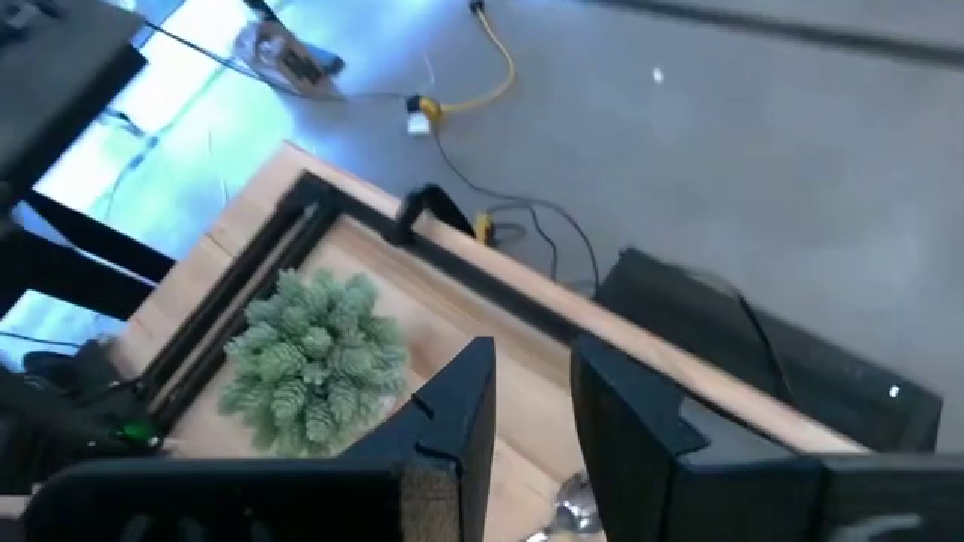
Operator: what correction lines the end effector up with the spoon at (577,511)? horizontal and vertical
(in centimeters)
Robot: The lateral and vertical move bringing the gripper in line with the spoon at (577,511) is 5.4cm right and 24.4cm down.
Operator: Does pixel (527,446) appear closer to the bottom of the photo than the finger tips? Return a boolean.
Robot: True.
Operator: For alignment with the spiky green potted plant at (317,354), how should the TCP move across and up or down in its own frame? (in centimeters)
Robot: The sideways and vertical offset from the gripper's axis to the spiky green potted plant at (317,354) is 14.0cm left and 12.9cm down.
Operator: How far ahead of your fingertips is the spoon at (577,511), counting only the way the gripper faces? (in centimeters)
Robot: Along where the gripper points, the separation between its tips and the spoon at (577,511) is 18.8cm.
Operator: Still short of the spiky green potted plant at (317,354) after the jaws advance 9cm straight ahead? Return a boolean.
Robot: True
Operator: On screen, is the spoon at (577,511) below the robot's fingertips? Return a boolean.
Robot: True.
